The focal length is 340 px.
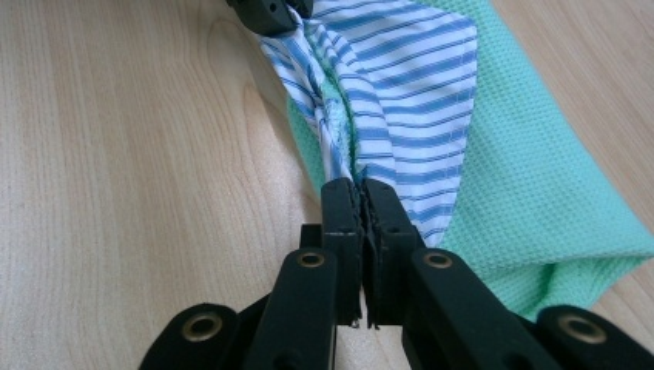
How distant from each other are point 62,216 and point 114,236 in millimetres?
20

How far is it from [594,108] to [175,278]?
0.230 meters

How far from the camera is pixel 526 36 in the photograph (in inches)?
7.99

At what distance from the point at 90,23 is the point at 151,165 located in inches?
3.13

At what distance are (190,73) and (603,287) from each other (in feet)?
0.661

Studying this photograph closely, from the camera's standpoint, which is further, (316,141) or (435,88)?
(435,88)

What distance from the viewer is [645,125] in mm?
190

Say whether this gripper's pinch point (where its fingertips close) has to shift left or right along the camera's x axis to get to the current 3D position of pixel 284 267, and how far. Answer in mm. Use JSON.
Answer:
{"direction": "left", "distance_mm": 17}

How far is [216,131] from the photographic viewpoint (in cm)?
14.3

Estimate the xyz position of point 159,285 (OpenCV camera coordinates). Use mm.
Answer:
(-58, 35, 116)

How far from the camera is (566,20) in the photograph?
0.707 feet

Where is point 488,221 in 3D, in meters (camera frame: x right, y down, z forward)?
(0.065, 0.015, 0.133)

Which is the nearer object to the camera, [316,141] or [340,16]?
[316,141]

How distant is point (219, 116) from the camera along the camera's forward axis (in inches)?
5.74

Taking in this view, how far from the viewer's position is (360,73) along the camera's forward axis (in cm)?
13.8

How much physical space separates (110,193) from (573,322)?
142 millimetres

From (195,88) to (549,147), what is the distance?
15.9 cm

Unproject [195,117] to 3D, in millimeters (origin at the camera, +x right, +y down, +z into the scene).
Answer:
(-56, -29, 143)

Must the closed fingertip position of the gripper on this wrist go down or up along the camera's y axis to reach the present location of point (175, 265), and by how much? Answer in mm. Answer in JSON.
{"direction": "down", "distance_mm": 23}

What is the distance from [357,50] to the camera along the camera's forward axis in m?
0.152

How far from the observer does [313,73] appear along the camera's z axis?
112mm

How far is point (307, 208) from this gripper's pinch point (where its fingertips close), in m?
0.029

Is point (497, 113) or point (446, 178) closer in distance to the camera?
point (446, 178)

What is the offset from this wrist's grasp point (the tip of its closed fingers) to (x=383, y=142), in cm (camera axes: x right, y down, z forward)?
(1.0, -2.0, -0.1)

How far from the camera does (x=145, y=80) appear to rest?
0.146m
